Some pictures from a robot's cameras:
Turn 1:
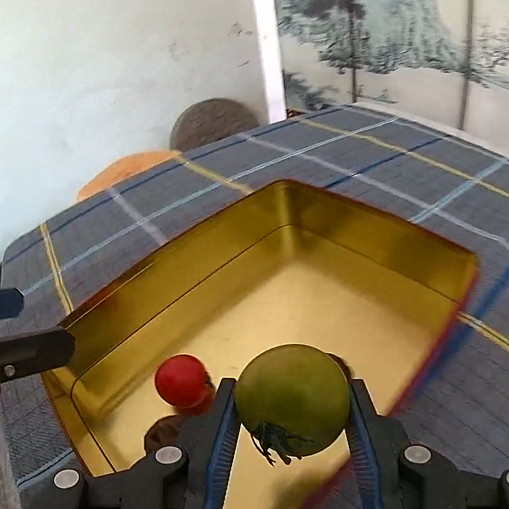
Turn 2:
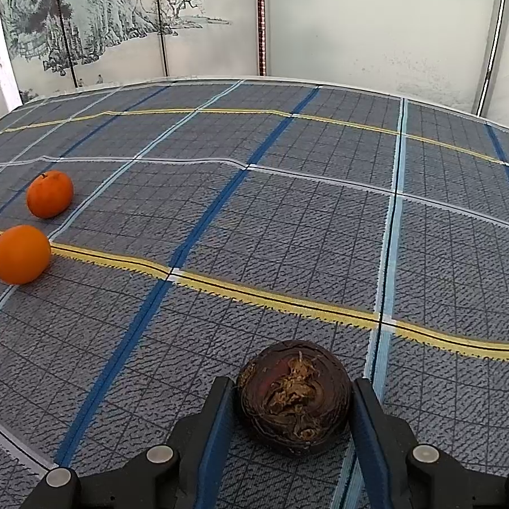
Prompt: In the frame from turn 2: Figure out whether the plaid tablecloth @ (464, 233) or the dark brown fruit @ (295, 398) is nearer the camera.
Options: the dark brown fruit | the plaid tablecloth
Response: the dark brown fruit

